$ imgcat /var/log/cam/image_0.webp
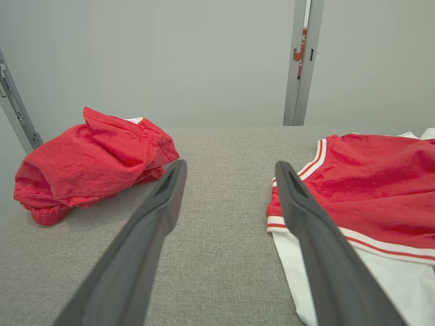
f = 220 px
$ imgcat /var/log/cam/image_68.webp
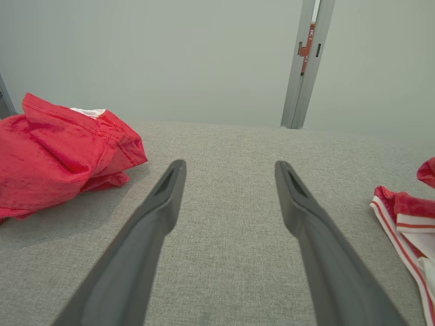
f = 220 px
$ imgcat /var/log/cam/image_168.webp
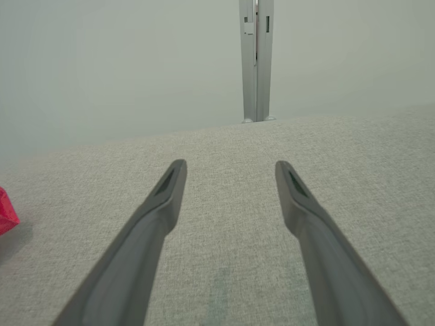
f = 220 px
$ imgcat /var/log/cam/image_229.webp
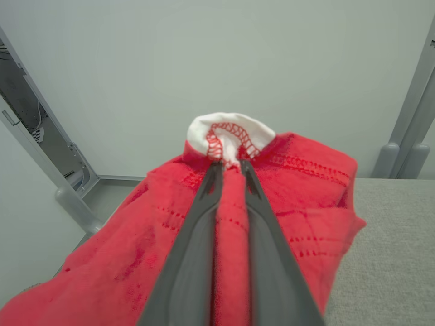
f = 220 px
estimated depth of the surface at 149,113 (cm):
62.7
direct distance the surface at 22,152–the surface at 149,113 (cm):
30.1
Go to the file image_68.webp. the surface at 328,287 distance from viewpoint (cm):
5.8
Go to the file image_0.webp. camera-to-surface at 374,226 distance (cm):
22.5
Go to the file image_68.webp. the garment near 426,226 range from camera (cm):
20.6
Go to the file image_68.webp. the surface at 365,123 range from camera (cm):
71.6
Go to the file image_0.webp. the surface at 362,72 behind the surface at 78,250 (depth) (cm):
45.2
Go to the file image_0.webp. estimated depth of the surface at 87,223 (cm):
27.2
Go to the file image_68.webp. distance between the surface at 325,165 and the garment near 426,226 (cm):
13.5
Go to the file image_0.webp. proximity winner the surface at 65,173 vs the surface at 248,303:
surface at 248,303
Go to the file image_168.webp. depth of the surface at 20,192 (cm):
25.3
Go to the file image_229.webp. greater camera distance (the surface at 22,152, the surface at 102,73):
surface at 102,73
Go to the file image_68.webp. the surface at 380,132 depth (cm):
72.7
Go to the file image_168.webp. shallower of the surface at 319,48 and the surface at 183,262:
surface at 183,262
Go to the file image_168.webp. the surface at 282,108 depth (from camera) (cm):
65.1
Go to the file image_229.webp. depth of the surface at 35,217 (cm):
50.5
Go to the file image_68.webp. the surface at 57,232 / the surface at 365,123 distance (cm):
84.6
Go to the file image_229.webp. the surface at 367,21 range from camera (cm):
37.8
